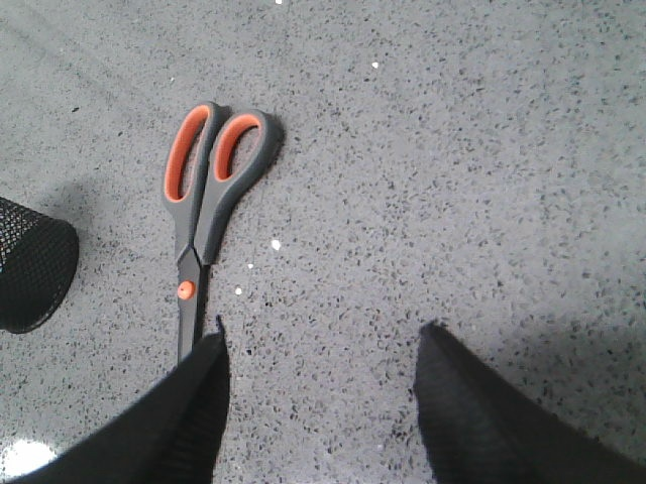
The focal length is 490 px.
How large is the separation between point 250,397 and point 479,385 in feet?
0.547

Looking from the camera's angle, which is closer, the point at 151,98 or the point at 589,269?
the point at 589,269

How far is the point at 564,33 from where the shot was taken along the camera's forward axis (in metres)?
0.224

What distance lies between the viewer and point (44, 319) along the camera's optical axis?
32.3cm

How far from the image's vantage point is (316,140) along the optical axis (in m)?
0.271

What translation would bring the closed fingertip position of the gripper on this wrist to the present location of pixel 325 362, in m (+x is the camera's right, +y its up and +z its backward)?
(-0.001, -0.027, -0.103)

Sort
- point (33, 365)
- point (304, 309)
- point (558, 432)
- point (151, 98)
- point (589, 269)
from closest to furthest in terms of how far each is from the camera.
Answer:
point (558, 432) → point (589, 269) → point (304, 309) → point (33, 365) → point (151, 98)

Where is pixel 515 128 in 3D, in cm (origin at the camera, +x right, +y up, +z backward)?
(8.3, 4.5, -21.8)

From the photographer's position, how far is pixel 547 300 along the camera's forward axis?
0.612ft

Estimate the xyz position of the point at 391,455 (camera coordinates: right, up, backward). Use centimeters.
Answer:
(2.5, -8.7, -19.3)

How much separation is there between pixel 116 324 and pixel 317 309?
0.441ft

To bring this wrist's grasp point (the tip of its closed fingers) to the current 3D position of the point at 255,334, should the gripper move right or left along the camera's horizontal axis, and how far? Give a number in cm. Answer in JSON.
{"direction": "left", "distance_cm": 3.6}

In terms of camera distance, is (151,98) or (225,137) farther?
(151,98)

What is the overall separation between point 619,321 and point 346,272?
110 mm

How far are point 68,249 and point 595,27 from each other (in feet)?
1.071

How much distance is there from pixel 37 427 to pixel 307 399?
0.596 ft

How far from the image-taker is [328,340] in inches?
8.79

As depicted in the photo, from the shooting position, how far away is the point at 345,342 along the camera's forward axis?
8.62 inches

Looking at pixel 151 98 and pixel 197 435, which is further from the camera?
pixel 151 98

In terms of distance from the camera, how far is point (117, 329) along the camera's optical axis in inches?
11.40

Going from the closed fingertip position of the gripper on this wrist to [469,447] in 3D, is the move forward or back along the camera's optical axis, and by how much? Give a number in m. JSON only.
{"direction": "back", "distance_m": 0.035}

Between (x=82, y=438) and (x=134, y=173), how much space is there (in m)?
0.166

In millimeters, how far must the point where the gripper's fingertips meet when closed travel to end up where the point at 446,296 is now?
101

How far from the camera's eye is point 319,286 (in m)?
0.236

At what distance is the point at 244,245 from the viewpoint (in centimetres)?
26.8

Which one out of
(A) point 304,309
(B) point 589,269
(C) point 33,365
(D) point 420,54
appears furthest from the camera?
(C) point 33,365

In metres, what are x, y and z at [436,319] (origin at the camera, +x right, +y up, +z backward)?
(0.045, -0.036, -0.204)
